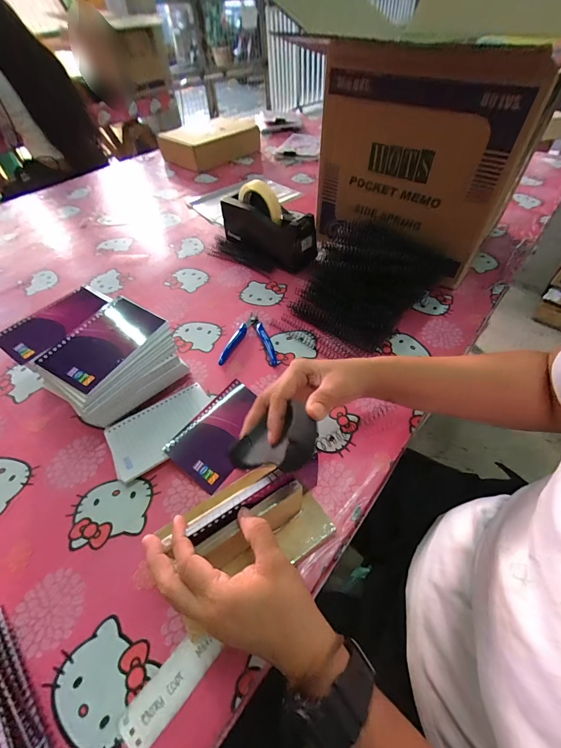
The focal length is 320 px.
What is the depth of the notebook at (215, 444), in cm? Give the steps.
Opposite edges: (180, 470), (256, 395)
True size parallel to the image plane ~ 13.4 cm
Size in pixels = sqrt((256 - 180)**2 + (470 - 395)**2) = 107 px
Distance from the camera = focal length * true size / size in pixels = 320 * 13.4 / 107 = 40.1 cm
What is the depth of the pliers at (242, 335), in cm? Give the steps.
Opposite edges: (218, 362), (278, 362)
True size parallel to the image plane ~ 9.7 cm
Size in pixels = 278 - 218 = 60 px
Distance from the camera = focal length * true size / size in pixels = 320 * 9.7 / 60 = 51.7 cm
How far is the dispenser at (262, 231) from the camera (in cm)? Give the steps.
Opposite edges: (221, 200), (316, 252)
True size parallel to the image plane ~ 21.5 cm
Size in pixels = sqrt((316 - 221)**2 + (252 - 200)**2) = 108 px
Distance from the camera = focal length * true size / size in pixels = 320 * 21.5 / 108 = 63.7 cm
